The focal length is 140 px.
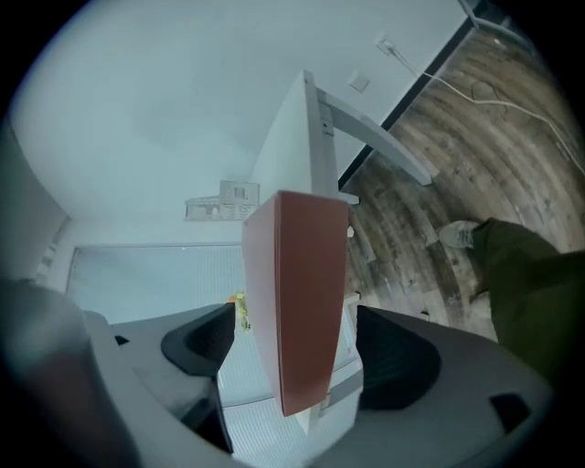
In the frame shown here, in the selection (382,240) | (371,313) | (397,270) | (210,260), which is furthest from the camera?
(210,260)

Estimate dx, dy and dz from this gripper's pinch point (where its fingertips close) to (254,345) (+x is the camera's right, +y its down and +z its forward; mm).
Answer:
(-231, 651, 605)

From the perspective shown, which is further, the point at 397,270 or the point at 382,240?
the point at 382,240

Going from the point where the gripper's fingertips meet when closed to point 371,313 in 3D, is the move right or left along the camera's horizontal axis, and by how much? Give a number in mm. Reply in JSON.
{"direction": "right", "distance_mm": 51}

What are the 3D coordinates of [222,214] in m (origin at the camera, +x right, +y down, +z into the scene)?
(-0.308, -0.088, 0.567)

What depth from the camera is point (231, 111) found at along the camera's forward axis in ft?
1.545

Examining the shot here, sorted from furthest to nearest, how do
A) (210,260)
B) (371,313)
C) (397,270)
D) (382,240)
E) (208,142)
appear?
(210,260)
(382,240)
(397,270)
(208,142)
(371,313)

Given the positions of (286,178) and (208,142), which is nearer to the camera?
(286,178)

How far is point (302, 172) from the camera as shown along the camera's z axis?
183 mm

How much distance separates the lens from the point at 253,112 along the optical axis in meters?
0.500

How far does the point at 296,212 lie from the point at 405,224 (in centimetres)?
83.0

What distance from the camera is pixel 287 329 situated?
8.4cm

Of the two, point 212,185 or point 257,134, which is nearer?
point 257,134

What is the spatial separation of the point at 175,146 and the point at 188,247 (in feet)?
2.183

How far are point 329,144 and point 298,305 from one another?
20.9 cm

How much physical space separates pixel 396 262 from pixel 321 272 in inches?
33.42

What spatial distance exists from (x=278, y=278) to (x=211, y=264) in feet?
3.230

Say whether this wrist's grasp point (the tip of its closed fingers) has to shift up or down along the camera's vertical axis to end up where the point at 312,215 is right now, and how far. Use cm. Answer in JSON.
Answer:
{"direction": "up", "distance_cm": 6.5}

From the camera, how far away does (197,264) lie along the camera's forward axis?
0.835 metres

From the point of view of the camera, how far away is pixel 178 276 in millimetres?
750

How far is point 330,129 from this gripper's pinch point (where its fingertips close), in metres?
0.259

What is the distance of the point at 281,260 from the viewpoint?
8.0cm

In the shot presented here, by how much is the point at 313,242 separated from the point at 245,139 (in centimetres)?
76.7

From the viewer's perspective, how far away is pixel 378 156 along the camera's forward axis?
2.390ft

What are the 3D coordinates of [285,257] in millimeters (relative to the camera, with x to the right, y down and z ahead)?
(-4, 14, 81)

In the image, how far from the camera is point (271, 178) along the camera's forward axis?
0.321 meters

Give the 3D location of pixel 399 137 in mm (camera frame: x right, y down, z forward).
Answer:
(625, -563, 582)
